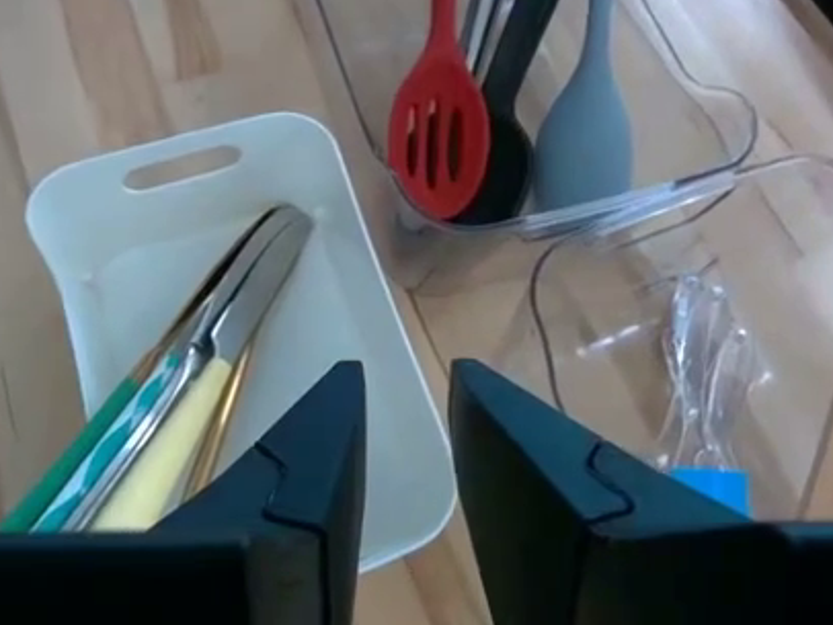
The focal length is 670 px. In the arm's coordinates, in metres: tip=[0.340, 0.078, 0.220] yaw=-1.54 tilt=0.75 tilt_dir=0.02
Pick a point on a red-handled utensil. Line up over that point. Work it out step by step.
Red-handled utensil: pixel (438, 130)
Spot straight below the gripper: (376, 501)
Gap right in the image ≈ 0.034 m
Gap up in the image ≈ 0.187 m
Image right, in the arm's axes = (cos(yaw), sin(yaw)) = (cos(-1.54), sin(-1.54)) = (0.031, -1.000)
Image up, in the arm's axes = (-sin(yaw), cos(yaw)) = (1.000, 0.031)
Move = gap right * image right + gap up * image up = 0.034 * (0.031, -1.000) + 0.187 * (1.000, 0.031) = (0.188, -0.028) m
Target = tip + move = (0.340, 0.078) + (0.188, -0.028) = (0.528, 0.050) m
Distance to move = sqrt(0.188^2 + (-0.028)^2) = 0.190 m
Lined up before moving (within 0.02 m)? 0.190 >= 0.02, so no
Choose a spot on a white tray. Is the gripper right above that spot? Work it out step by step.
White tray: pixel (134, 242)
Spot straight below the gripper: (376, 501)
Gap right in the image ≈ -0.123 m
Gap up in the image ≈ 0.124 m
Image right, in the arm's axes = (cos(yaw), sin(yaw)) = (cos(-1.54), sin(-1.54)) = (0.031, -1.000)
Image up, in the arm's axes = (-sin(yaw), cos(yaw)) = (1.000, 0.031)
Move = gap right * image right + gap up * image up = -0.123 * (0.031, -1.000) + 0.124 * (1.000, 0.031) = (0.120, 0.127) m
Target = tip + move = (0.340, 0.078) + (0.120, 0.127) = (0.460, 0.205) m
Distance to move = sqrt(0.120^2 + 0.127^2) = 0.175 m
Lined up (within 0.02 m)? 0.175 >= 0.02, so no
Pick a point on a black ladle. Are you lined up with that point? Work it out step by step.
Black ladle: pixel (497, 201)
Spot straight below the gripper: (376, 501)
Gap right in the image ≈ 0.065 m
Gap up in the image ≈ 0.150 m
Image right, in the arm's axes = (cos(yaw), sin(yaw)) = (cos(-1.54), sin(-1.54)) = (0.031, -1.000)
Image up, in the arm's axes = (-sin(yaw), cos(yaw)) = (1.000, 0.031)
Move = gap right * image right + gap up * image up = 0.065 * (0.031, -1.000) + 0.150 * (1.000, 0.031) = (0.152, -0.060) m
Target = tip + move = (0.340, 0.078) + (0.152, -0.060) = (0.492, 0.018) m
Distance to move = sqrt(0.152^2 + (-0.060)^2) = 0.163 m
Lined up (within 0.02 m)? 0.163 >= 0.02, so no
